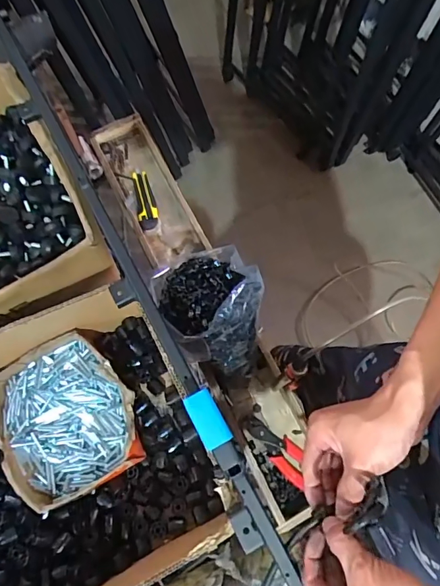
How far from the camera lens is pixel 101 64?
1.223m

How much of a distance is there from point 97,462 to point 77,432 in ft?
0.161

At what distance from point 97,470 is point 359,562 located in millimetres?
348

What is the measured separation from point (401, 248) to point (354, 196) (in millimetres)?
268

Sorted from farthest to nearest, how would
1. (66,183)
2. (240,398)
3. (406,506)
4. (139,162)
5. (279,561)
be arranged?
(139,162), (240,398), (66,183), (406,506), (279,561)

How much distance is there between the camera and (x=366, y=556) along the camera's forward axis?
13.72 inches

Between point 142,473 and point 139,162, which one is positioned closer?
point 142,473

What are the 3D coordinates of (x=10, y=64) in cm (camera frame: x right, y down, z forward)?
(-31.1, -33.9, 64.3)

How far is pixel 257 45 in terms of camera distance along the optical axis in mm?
1807

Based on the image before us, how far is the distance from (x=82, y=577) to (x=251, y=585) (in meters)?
0.224

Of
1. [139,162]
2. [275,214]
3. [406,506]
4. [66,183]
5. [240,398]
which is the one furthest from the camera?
[275,214]

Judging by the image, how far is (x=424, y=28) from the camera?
1364 mm

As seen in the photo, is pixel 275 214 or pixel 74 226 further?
pixel 275 214

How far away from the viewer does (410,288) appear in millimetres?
1459

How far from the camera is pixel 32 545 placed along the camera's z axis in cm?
51.5

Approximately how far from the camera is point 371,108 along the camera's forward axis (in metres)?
1.636

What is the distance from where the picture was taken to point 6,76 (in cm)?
63.2

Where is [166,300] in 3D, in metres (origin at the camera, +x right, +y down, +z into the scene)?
(-0.090, 0.013, 0.735)

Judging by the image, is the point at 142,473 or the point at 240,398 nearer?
the point at 142,473

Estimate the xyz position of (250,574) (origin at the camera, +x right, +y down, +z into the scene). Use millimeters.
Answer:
(30, 279, 431)

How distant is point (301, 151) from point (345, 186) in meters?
0.220

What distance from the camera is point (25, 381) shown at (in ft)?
1.954

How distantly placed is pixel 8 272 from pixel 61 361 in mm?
151
